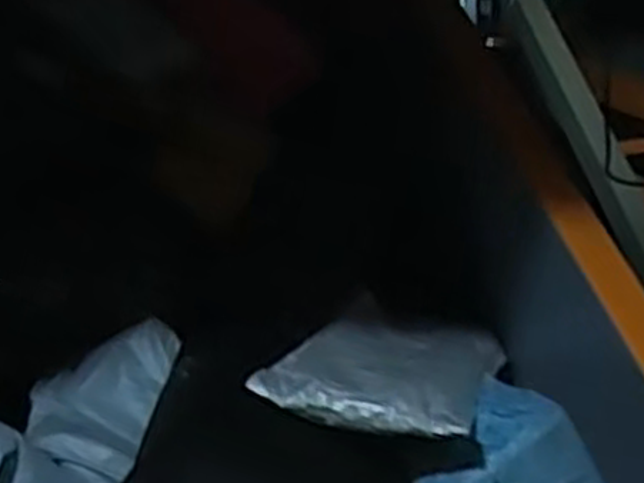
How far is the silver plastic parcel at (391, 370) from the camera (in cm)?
71.7
